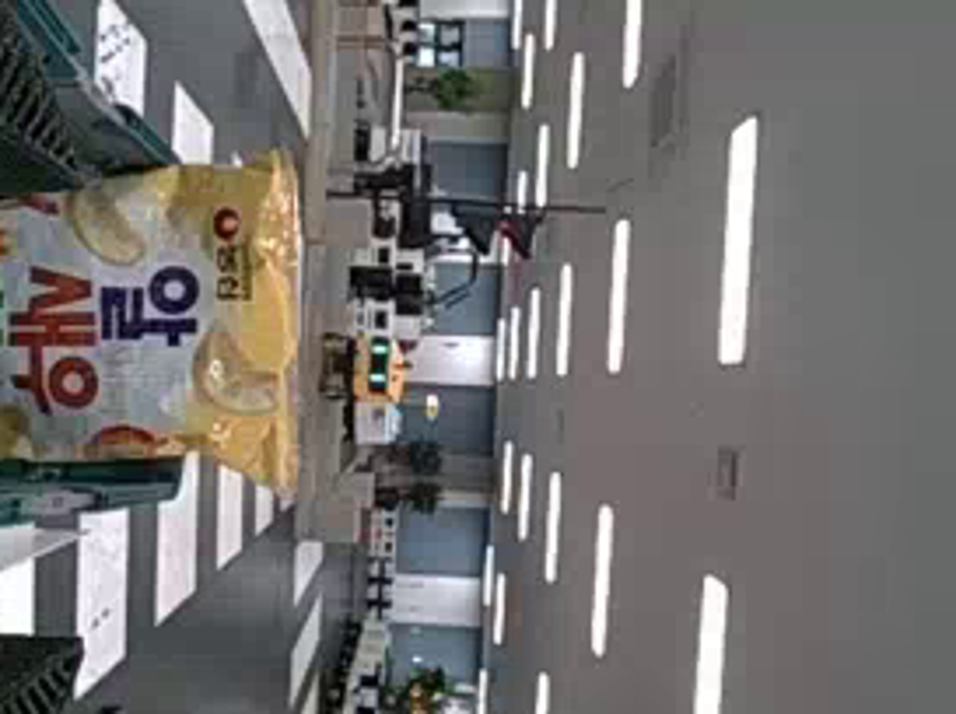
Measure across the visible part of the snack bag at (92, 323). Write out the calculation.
Physical size ~ 15.0 cm
Opposite edges: (92, 187), (92, 460)
Size in the image = 460 - 187 = 273 px
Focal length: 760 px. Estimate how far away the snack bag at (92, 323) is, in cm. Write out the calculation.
Distance from the camera = focal length * physical size / size in the image = 760 * 15.0 / 273 = 41.8 cm
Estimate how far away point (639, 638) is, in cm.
536.5
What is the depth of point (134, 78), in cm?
265.2
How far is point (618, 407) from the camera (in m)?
6.28
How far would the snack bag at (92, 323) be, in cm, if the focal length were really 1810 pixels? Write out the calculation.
Distance from the camera = focal length * physical size / size in the image = 1810 * 15.0 / 273 = 99.5 cm
